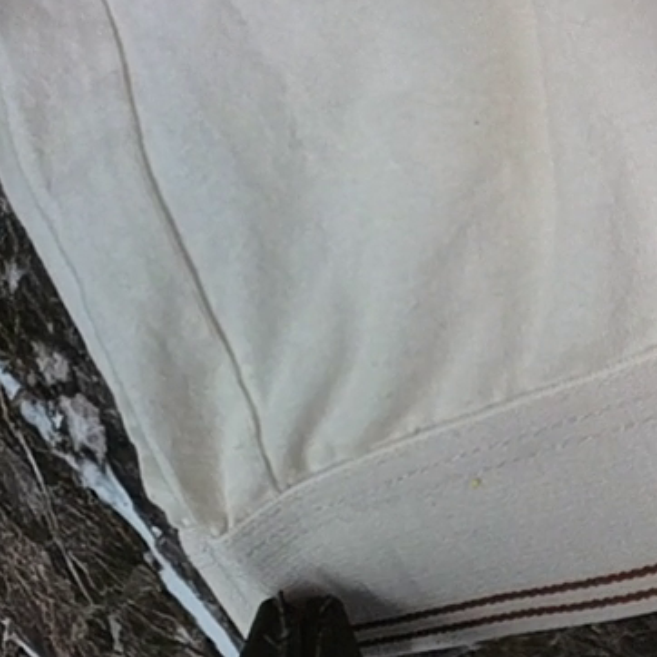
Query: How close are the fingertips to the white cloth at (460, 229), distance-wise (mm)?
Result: The white cloth at (460, 229) is 71 mm away.
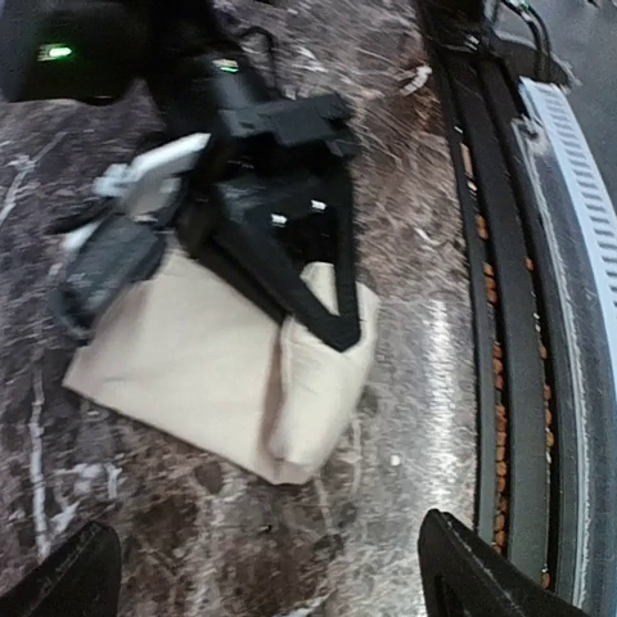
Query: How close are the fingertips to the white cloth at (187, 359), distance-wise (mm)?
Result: The white cloth at (187, 359) is 138 mm away.
